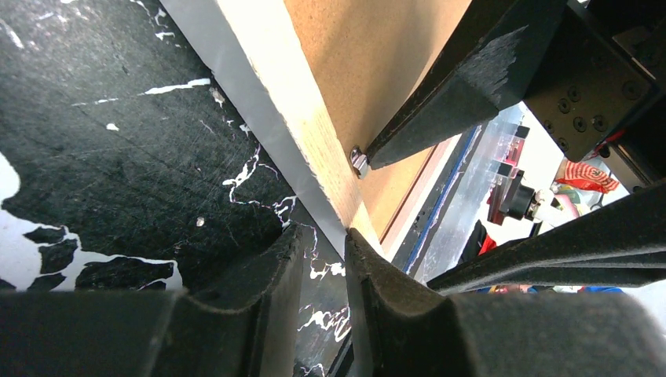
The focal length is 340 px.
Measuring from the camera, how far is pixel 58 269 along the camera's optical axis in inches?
2.92

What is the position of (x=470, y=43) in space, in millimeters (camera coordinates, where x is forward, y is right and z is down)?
(115, 49, -51)

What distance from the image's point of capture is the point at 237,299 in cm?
7.1

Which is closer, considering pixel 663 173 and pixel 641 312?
pixel 641 312

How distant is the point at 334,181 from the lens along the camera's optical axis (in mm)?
120

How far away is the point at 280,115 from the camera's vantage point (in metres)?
0.09

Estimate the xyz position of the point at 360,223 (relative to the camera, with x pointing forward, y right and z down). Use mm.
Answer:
(162, 16, 15)

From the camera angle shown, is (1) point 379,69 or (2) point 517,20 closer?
(2) point 517,20

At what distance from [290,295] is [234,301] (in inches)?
1.62

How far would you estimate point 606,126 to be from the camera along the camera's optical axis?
120 millimetres

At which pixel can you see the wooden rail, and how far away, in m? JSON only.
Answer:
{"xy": [314, 149], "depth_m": 0.103}

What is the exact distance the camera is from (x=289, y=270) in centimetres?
10.4

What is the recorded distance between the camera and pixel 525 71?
0.14 metres

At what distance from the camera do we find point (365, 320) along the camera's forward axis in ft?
0.24

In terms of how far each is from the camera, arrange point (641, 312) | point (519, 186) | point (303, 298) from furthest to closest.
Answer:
1. point (519, 186)
2. point (303, 298)
3. point (641, 312)

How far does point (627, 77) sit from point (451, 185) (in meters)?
0.29

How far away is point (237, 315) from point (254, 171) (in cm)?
7.3

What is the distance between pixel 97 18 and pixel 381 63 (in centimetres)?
10.0
